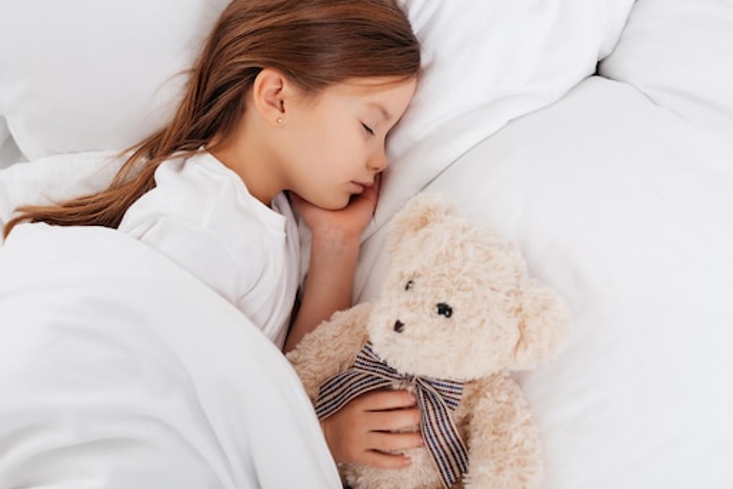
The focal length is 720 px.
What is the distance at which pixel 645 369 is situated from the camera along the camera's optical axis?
750 millimetres

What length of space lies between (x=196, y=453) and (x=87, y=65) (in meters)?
0.60

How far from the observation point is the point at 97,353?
760 millimetres

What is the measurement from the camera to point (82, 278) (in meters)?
0.80

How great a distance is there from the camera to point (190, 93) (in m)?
1.05

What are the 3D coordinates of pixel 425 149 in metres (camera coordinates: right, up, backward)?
(0.08, 0.13, -1.01)

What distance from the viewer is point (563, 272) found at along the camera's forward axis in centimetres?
81

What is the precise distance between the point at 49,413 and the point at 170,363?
13 cm

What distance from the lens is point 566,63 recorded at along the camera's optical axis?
0.98 meters

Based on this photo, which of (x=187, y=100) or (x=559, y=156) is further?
(x=187, y=100)

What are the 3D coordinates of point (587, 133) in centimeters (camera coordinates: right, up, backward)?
(27, 14, -89)

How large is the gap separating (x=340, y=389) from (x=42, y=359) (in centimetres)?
33

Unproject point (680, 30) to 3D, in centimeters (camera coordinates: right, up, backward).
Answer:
(42, 28, -97)

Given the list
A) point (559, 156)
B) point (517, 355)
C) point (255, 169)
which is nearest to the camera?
point (517, 355)

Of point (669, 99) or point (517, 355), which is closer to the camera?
point (517, 355)

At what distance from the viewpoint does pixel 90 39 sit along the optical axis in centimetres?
103

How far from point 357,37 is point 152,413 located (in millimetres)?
543

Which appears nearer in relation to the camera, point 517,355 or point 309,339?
point 517,355

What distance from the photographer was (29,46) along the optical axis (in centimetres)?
102

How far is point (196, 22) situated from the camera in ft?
3.43

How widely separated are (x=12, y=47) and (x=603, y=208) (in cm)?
84

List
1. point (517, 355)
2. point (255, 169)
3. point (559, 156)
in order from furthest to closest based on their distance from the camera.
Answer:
point (255, 169) > point (559, 156) > point (517, 355)

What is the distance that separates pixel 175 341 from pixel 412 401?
271 millimetres
